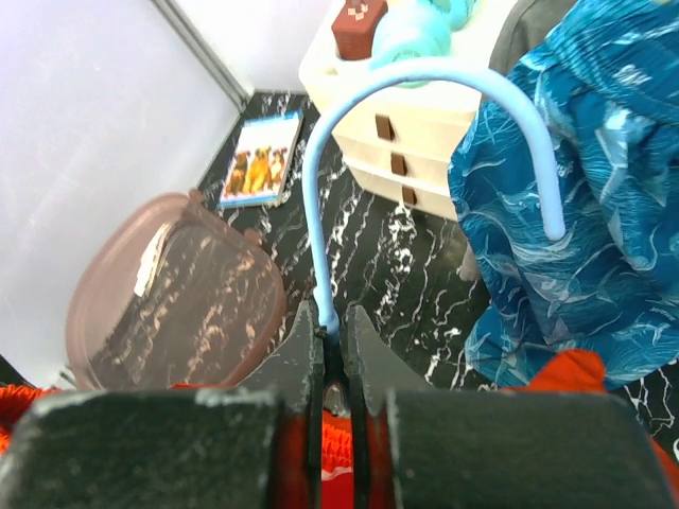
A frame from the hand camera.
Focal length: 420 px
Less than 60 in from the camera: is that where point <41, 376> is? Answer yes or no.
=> Yes
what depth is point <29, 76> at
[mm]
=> About 678 mm
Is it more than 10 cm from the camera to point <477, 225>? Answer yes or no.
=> Yes
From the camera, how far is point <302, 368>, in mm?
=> About 89 mm
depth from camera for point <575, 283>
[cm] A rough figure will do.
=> About 38 cm
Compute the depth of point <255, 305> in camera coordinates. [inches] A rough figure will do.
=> About 29 in
